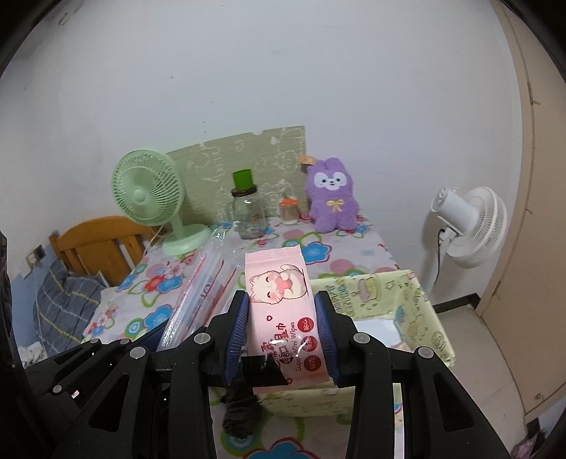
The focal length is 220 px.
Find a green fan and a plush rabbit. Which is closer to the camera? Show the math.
Green fan: pixel (148, 190), depth ≈ 44.8 cm
Plush rabbit: pixel (329, 187), depth ≈ 56.2 cm
Comparison: 44.8 < 56.2
Answer: green fan
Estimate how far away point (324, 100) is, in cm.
53.4
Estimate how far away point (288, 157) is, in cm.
63.0
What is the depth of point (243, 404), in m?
0.20
